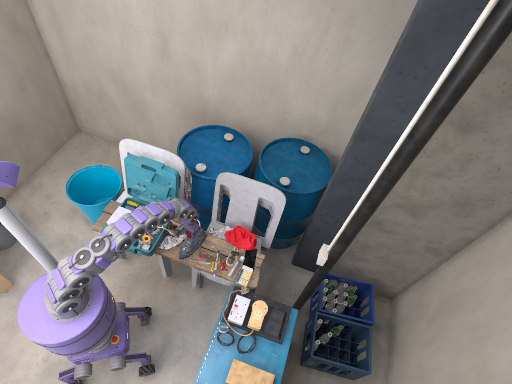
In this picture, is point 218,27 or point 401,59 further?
point 218,27

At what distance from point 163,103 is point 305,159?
126.8 centimetres

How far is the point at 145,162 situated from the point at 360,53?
1398 millimetres

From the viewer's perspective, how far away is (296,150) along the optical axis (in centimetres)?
237.3

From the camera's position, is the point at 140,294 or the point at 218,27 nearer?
the point at 218,27

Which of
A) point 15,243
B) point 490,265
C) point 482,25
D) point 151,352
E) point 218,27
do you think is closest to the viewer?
point 482,25

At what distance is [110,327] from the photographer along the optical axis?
1534mm

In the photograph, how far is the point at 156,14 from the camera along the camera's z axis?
2.071 m

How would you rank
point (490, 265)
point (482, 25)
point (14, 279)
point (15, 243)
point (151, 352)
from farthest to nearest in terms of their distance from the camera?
point (15, 243), point (14, 279), point (151, 352), point (490, 265), point (482, 25)

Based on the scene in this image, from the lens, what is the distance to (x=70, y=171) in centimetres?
296.3

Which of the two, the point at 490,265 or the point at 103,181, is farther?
the point at 103,181

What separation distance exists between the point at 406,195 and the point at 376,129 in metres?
0.463

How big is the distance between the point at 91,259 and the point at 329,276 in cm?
167.3

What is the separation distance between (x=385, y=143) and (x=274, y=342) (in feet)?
3.969

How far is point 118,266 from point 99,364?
67.9cm

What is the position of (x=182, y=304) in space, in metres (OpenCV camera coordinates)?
(-0.545, 0.835, 2.370)

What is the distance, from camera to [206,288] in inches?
97.03

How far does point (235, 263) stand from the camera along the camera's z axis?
1919 mm

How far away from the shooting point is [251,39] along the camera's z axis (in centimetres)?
199.4

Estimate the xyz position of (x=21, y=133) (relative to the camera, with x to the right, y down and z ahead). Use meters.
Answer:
(-1.931, -0.482, 2.630)

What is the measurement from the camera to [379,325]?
2.459 meters

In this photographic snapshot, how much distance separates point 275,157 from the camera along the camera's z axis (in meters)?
2.303

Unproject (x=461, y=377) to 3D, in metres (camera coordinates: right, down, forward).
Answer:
(0.992, 0.895, 1.542)
